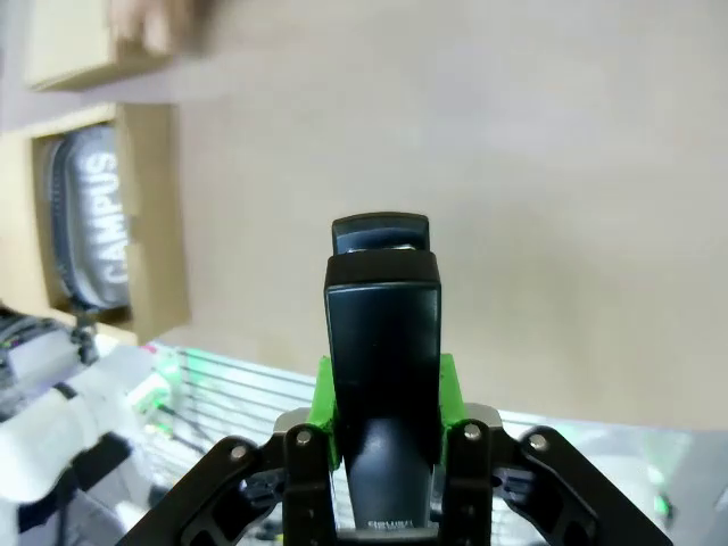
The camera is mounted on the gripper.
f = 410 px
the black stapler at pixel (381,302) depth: 10.4 centimetres.
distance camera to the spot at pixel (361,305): 10.5 centimetres.
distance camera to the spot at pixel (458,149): 31.3 centimetres.
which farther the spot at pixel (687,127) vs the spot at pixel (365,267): The spot at pixel (687,127).
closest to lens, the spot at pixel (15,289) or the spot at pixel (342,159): The spot at pixel (342,159).
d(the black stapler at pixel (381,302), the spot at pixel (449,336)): 26.8 centimetres.
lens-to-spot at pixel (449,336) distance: 35.8 centimetres.
